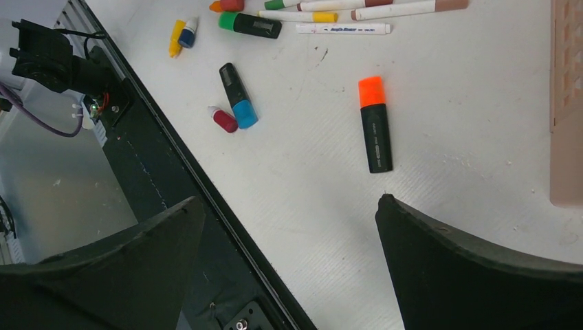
- the orange-capped highlighter located at [371, 89] aperture needed: 2.6 cm
- the orange-capped highlighter located at [371, 89] distance to camera: 32.4 cm
- object length the orange-capped highlighter located at [371, 89]: 10.5 cm
- distance camera to the blue cap located at [243, 110]: 40.0 cm
